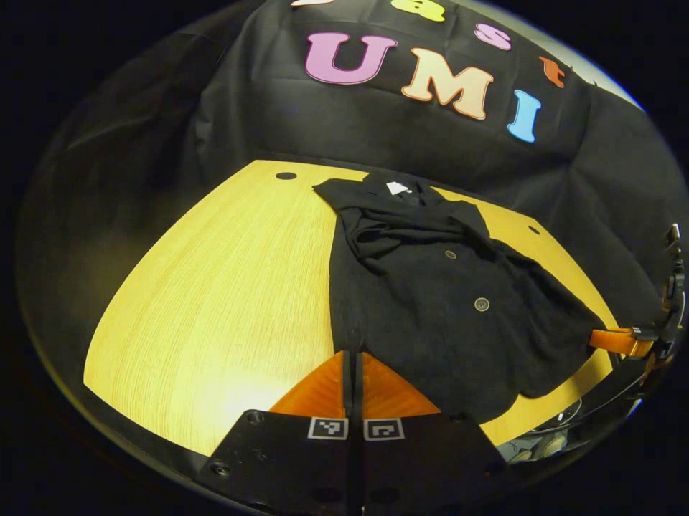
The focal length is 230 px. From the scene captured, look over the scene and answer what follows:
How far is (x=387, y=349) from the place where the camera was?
18.8cm

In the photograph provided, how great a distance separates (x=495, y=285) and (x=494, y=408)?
0.662 feet

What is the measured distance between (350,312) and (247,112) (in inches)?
33.10

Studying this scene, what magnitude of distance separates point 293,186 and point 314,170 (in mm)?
152

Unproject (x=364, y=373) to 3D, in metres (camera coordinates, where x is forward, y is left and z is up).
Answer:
(0.112, -0.010, -0.073)

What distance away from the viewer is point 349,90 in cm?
54.8

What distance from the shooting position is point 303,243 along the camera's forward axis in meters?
0.311

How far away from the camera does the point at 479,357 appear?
0.597 feet

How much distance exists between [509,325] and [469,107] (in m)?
0.800

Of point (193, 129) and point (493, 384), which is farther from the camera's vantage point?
point (193, 129)

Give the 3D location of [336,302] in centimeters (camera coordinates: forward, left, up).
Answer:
(22.5, 0.9, -5.0)

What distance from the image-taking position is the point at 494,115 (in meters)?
0.527

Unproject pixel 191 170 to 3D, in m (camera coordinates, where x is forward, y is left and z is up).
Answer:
(0.622, 0.554, 0.354)

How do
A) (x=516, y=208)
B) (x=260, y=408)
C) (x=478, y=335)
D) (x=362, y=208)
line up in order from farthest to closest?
(x=516, y=208) → (x=362, y=208) → (x=478, y=335) → (x=260, y=408)

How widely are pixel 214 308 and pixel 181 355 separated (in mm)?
68

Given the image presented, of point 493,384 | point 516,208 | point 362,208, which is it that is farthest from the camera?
point 516,208

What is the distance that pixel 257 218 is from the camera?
0.348 m

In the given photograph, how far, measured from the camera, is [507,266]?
30.3 cm

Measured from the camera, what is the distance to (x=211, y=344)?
0.171m

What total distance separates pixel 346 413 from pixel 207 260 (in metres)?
0.263

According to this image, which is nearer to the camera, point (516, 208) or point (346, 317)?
point (346, 317)

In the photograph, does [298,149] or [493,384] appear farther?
[298,149]

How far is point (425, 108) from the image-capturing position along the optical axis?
570 mm
